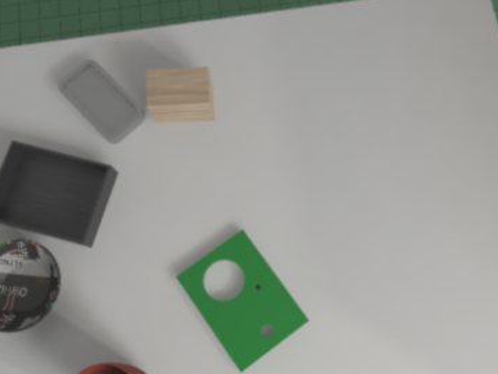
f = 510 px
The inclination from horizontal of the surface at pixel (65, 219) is 0°.
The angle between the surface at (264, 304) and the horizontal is 0°.
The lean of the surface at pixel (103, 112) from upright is 89°.
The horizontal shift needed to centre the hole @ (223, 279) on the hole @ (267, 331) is 7cm.
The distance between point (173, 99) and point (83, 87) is 14cm.
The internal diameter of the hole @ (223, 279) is 5cm.
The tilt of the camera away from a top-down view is 16°.
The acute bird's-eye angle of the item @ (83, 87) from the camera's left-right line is 46°.
